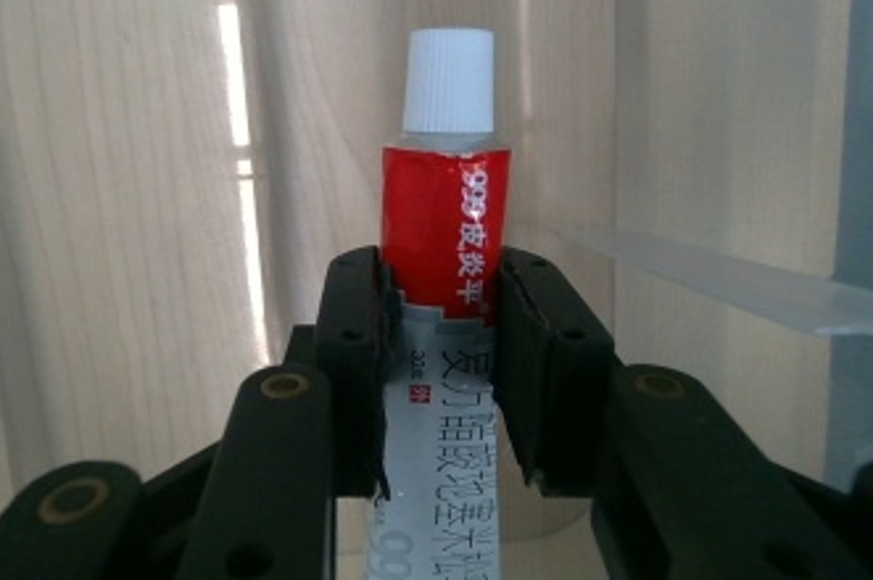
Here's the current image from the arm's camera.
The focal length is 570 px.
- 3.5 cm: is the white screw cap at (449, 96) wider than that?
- no
